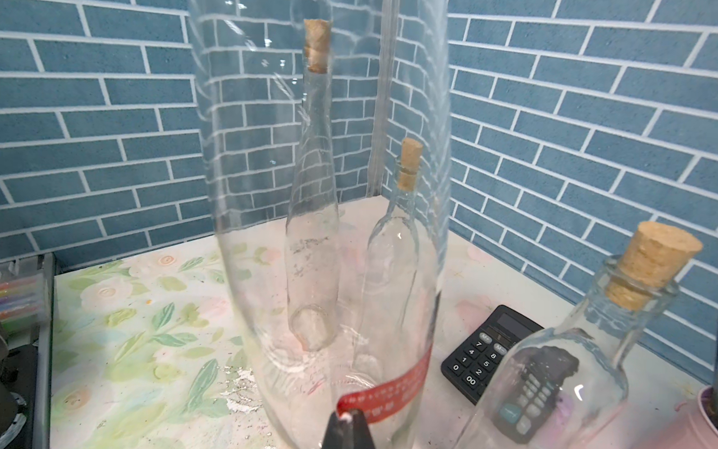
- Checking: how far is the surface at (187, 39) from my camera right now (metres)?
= 0.492
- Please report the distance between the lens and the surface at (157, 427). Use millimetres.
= 290
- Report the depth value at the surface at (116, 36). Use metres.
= 0.434
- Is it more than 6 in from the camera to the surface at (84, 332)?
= yes
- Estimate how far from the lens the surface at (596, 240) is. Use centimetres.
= 54.5
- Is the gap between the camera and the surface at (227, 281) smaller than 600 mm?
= yes
